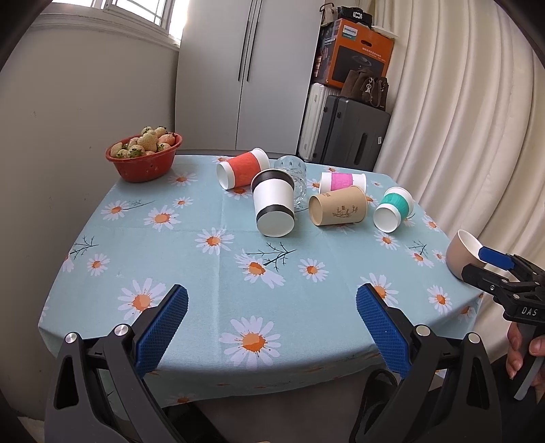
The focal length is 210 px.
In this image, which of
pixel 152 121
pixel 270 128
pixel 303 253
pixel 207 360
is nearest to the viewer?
pixel 207 360

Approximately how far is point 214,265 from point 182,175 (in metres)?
0.271

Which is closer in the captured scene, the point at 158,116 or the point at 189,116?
the point at 158,116

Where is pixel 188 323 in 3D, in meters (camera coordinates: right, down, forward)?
(-0.090, 0.101, 0.194)

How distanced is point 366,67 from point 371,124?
1.494ft

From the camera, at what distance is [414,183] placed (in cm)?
101.0

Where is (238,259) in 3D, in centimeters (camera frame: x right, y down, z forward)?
(-4.7, 4.2, 27.7)

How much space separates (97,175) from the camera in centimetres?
57.7

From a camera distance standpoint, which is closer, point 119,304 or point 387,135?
point 119,304

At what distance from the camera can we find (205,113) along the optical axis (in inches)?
54.41

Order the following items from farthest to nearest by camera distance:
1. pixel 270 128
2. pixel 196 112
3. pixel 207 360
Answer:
1. pixel 270 128
2. pixel 196 112
3. pixel 207 360

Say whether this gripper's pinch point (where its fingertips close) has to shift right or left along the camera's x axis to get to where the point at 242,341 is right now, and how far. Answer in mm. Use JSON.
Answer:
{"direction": "left", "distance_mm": 31}

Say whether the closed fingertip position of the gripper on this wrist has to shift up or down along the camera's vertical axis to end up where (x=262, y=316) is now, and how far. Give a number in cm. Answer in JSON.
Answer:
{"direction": "down", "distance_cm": 6.2}

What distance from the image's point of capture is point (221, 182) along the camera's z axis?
0.415m

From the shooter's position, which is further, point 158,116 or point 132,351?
point 158,116

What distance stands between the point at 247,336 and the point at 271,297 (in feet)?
0.190

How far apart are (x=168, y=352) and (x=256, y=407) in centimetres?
44.1

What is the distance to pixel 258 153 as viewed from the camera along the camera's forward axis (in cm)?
40.5

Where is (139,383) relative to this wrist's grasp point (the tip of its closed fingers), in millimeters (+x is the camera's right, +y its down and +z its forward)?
(-40, 12, -90)

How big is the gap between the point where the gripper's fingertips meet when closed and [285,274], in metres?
0.143

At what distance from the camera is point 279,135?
1.591 metres

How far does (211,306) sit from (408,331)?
20.0cm

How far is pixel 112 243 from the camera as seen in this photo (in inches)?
9.86

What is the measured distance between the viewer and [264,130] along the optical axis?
154.6 centimetres

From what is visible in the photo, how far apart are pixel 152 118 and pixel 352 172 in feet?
3.845

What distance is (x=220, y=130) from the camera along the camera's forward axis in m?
1.490

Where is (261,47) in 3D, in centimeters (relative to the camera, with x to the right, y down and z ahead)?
(-9.0, -130.1, 109.6)
